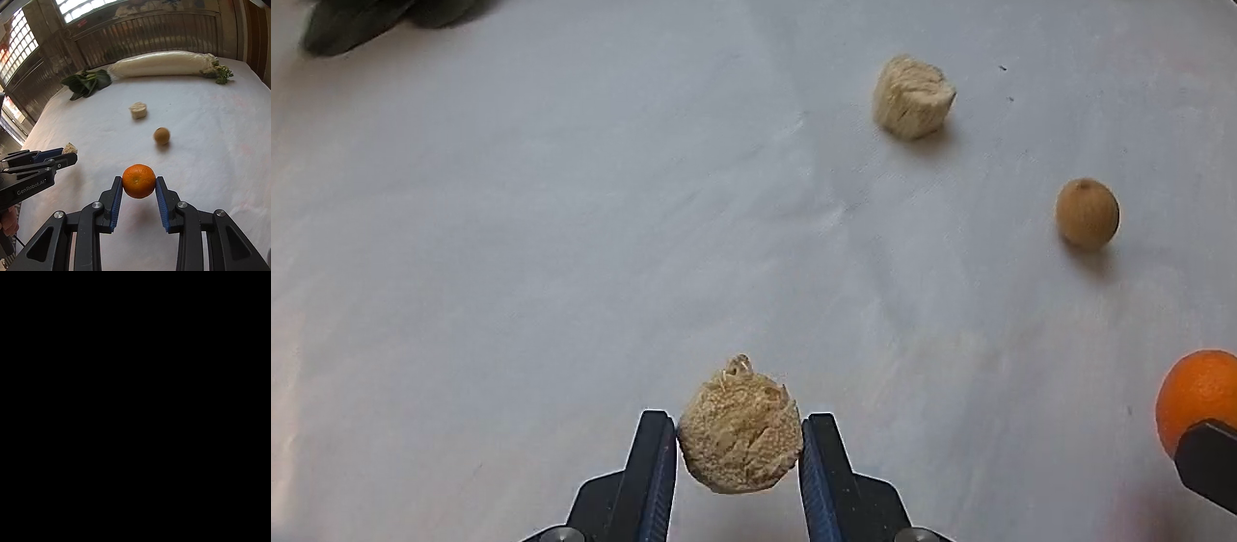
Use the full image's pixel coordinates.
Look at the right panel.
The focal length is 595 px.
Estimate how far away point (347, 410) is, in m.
0.15
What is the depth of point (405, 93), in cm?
21.8
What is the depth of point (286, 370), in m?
0.16
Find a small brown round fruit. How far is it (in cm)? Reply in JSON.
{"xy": [1085, 212], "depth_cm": 17.7}
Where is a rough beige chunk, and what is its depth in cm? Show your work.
Position in the image: (741, 438)
Opposite edges: (701, 484), (781, 384)
Size in pixels = sqrt((781 - 701)**2 + (484 - 384)**2) = 128 px
Real size ~ 2.6 cm
Distance = focal length * real size / size in pixels = 595 * 2.6 / 128 = 12.1 cm
